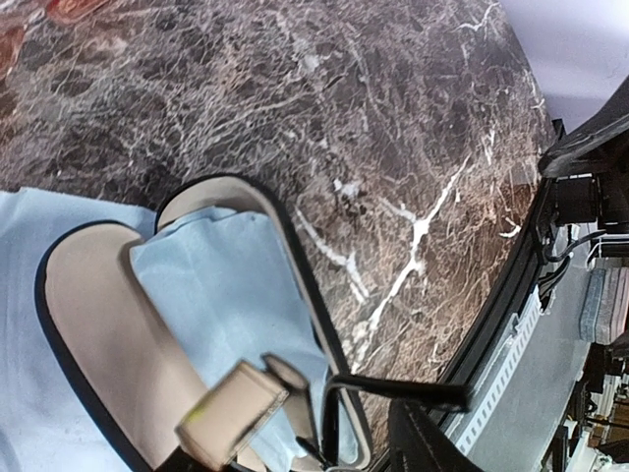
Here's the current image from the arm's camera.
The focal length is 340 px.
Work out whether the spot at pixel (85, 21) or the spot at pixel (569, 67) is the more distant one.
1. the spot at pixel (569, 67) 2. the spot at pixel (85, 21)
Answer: 1
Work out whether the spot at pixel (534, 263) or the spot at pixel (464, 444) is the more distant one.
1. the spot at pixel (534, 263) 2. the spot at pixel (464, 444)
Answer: 1
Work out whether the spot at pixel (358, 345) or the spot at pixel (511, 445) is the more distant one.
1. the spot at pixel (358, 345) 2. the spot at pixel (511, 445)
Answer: 2
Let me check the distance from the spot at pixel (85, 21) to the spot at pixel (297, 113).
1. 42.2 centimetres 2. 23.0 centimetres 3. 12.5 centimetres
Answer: 3
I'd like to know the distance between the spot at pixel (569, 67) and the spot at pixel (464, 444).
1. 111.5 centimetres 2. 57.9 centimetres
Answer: 2
